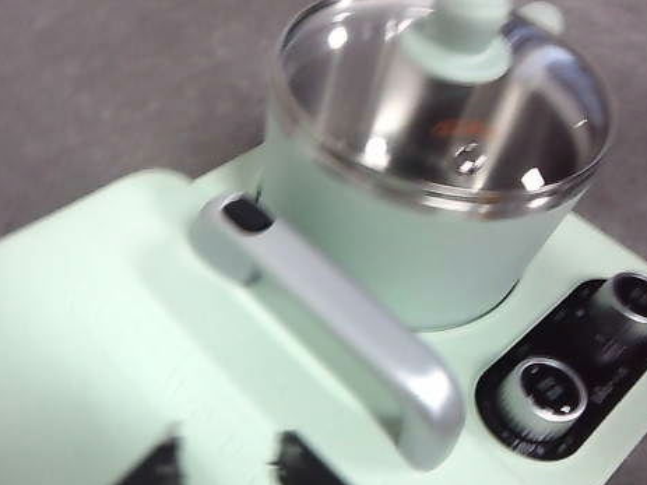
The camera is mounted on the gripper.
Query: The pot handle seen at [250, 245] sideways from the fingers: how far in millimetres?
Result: Right by 7 mm
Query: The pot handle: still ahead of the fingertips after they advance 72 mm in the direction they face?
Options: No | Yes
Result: Yes
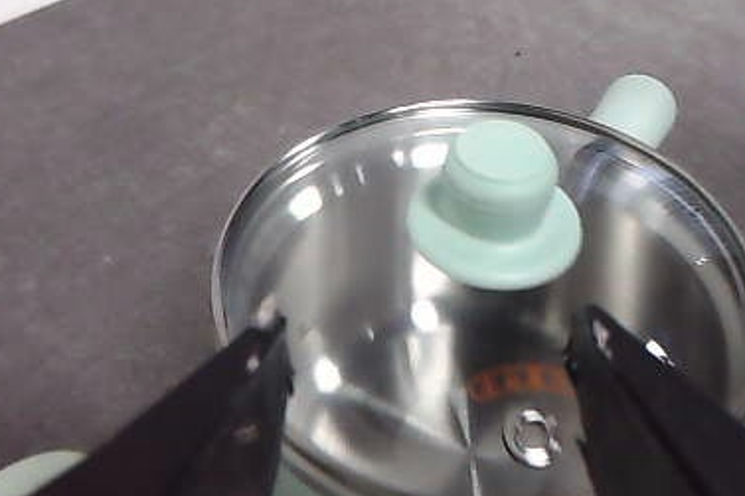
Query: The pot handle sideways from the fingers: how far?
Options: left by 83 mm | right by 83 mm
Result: right by 83 mm
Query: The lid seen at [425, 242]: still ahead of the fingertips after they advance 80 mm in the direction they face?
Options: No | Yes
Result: Yes
